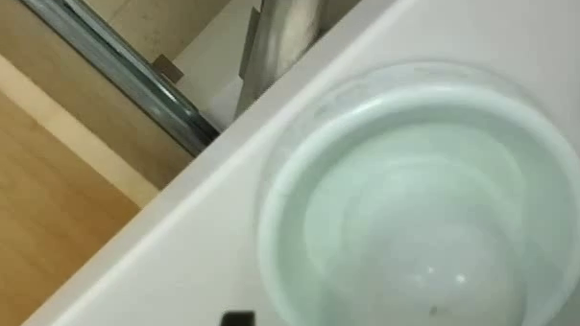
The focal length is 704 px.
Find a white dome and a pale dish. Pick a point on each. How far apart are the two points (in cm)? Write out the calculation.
White dome: at (440, 296), depth ≈ 18.3 cm
Pale dish: at (321, 247), depth ≈ 22.6 cm
Gap in the image plane ≈ 3.3 cm
Depth gap = 22.6 - 18.3 = 4.3 cm
Distance = sqrt(gap in the image plane^2 + depth gap^2) = sqrt(3.3^2 + 4.3^2) = 5.4 cm
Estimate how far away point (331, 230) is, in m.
0.221
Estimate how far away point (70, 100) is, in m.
0.302
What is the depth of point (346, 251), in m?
0.219
